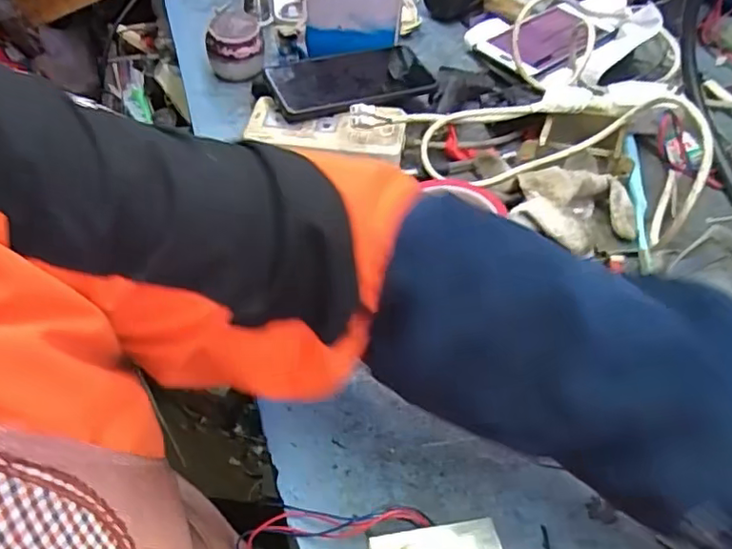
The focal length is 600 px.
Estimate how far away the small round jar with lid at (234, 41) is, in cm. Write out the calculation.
Opposite edges: (234, 8), (234, 83)
Physical span ~ 8.3 cm
Span in the image = 83 - 8 = 75 px
Distance = focal length * physical span / span in the image = 600 * 8.3 / 75 = 66.4 cm
